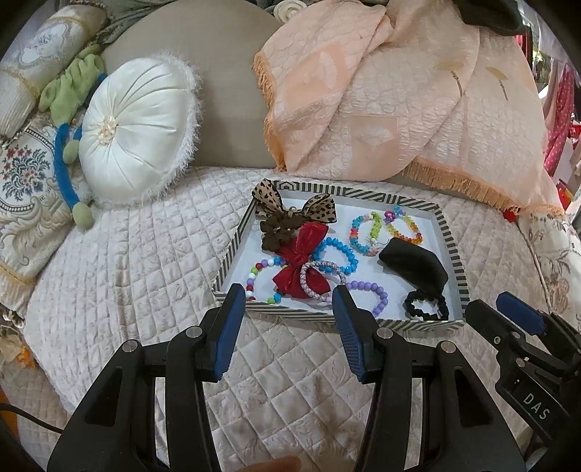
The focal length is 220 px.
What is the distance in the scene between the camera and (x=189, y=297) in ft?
0.918

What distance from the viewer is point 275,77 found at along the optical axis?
0.371m

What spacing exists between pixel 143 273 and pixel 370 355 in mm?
353

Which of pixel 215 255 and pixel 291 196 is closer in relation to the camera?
pixel 215 255

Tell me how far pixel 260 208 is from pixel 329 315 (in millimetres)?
214

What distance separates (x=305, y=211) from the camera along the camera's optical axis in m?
0.339

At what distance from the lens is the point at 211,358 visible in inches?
2.62

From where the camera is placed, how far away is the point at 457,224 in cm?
35.7

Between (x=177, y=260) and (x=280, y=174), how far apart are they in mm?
285

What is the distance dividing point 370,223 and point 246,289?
22.5cm

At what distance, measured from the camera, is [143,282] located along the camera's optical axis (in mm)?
294

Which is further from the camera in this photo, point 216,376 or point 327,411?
point 327,411

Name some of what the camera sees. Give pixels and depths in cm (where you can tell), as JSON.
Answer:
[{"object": "pink braided band", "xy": [320, 279]}, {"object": "white round cushion", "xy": [134, 130], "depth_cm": 34.1}, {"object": "peach fringed throw", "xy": [399, 101], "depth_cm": 32.9}, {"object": "blue bead bracelet", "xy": [341, 254]}, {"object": "black pouch", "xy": [414, 268], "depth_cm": 27.1}, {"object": "purple bead bracelet", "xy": [374, 294]}]

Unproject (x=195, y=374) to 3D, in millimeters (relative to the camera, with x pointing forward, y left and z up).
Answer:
(57, 29, -43)

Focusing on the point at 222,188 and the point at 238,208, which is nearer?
the point at 238,208

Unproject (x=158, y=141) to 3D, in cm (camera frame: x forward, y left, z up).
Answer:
(36.0, 25.3, 19.1)

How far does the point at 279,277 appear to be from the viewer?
0.889 feet

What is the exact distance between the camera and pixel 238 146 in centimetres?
50.7
